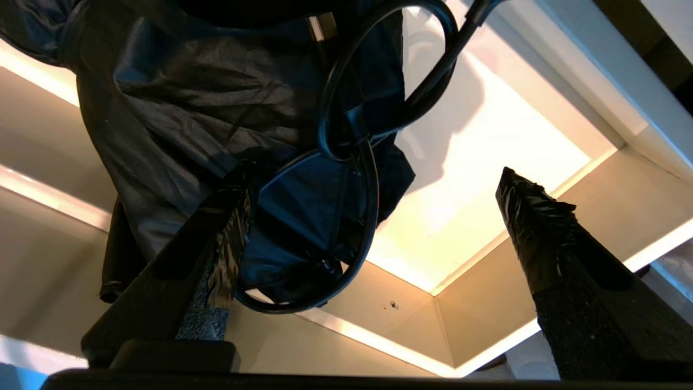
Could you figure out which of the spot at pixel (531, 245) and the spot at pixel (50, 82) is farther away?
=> spot at pixel (50, 82)
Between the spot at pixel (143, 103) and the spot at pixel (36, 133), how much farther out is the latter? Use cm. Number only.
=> 5.7
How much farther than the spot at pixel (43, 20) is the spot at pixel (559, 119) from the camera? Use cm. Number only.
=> 8.2
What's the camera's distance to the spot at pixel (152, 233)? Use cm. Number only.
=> 14.4
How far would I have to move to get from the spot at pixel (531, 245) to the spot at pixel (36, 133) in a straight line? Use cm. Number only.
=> 24.0
